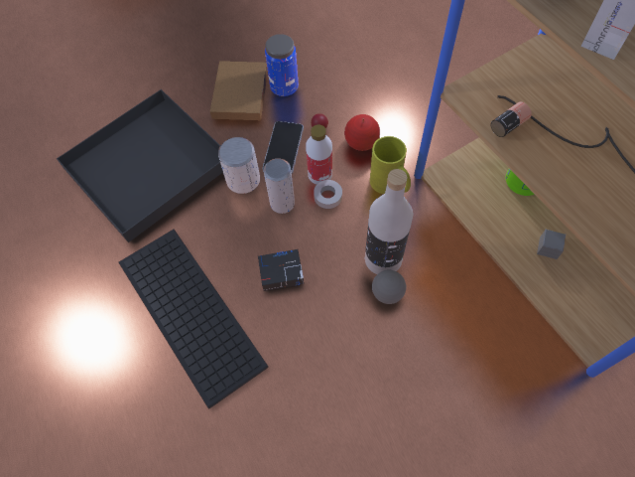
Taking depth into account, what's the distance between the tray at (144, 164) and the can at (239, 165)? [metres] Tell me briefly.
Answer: About 0.268 m.
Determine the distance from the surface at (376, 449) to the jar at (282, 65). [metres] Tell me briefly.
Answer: About 0.819 m, straight-line.
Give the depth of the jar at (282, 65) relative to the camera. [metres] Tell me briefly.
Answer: 1.284 m, roughly.
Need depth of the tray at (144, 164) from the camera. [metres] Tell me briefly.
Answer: I'd estimate 1.299 m.
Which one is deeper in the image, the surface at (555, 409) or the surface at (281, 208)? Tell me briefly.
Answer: The surface at (281, 208).
